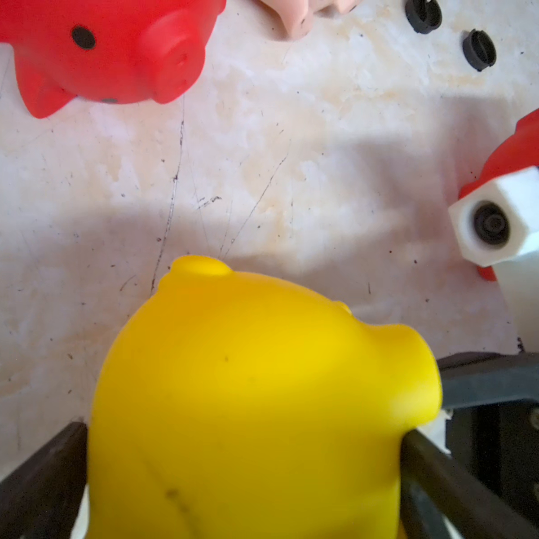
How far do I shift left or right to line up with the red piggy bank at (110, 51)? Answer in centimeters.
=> left 4.5
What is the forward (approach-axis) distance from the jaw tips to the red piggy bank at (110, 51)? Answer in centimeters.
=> 6.8
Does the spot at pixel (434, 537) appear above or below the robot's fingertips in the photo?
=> below
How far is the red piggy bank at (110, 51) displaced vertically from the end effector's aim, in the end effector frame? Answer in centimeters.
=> up 10.4
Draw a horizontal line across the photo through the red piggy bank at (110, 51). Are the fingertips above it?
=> no
